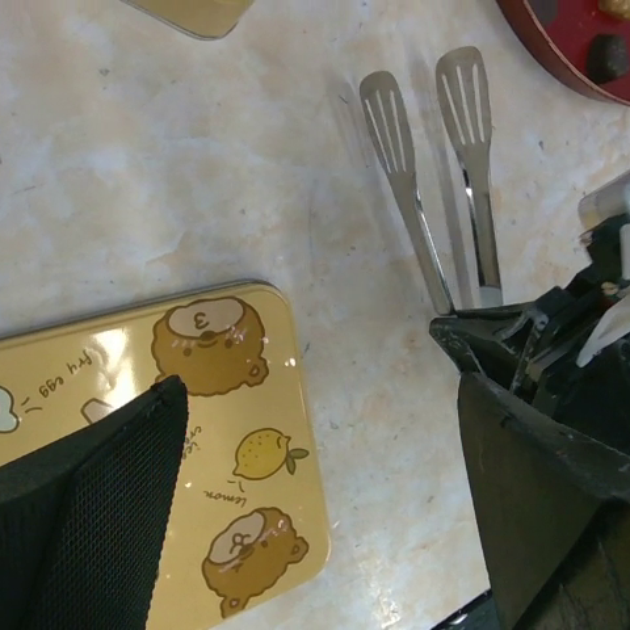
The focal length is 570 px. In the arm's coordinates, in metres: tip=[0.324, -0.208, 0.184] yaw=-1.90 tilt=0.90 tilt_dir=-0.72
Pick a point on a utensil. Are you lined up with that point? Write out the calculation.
Utensil: at (381, 97)
Where the gripper would land if it went straight down: (190, 336)
Offset right in the image ≈ 0.116 m
Offset up in the image ≈ 0.137 m
Image right, in the arm's axes = (cos(yaw), sin(yaw)) = (cos(-1.90), sin(-1.90)) = (-0.323, -0.946)
Image up, in the arm's axes = (-sin(yaw), cos(yaw)) = (0.946, -0.323)
Move = offset right × image right + offset up × image up = 0.116 × (-0.323, -0.946) + 0.137 × (0.946, -0.323) = (0.092, -0.154) m
Target = tip + move = (0.324, -0.208) + (0.092, -0.154) = (0.416, -0.362) m
Length of the move = √(0.092² + (-0.154)²) = 0.179 m
Lined up (within 0.02 m)? 0.179 ≥ 0.02, so no
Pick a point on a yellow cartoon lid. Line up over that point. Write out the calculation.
Yellow cartoon lid: at (1, 394)
Where the gripper would land if it went straight down: (190, 336)
Offset right in the image ≈ -0.085 m
Offset up in the image ≈ -0.024 m
Image right, in the arm's axes = (cos(yaw), sin(yaw)) = (cos(-1.90), sin(-1.90)) = (-0.323, -0.946)
Image up, in the arm's axes = (-sin(yaw), cos(yaw)) = (0.946, -0.323)
Move = offset right × image right + offset up × image up = -0.085 × (-0.323, -0.946) + (-0.024) × (0.946, -0.323) = (0.005, 0.088) m
Target = tip + move = (0.324, -0.208) + (0.005, 0.088) = (0.329, -0.120) m
Length of the move = √(0.005² + 0.088²) = 0.088 m
Lined up before the move (within 0.02 m)? 0.088 ≥ 0.02, so no
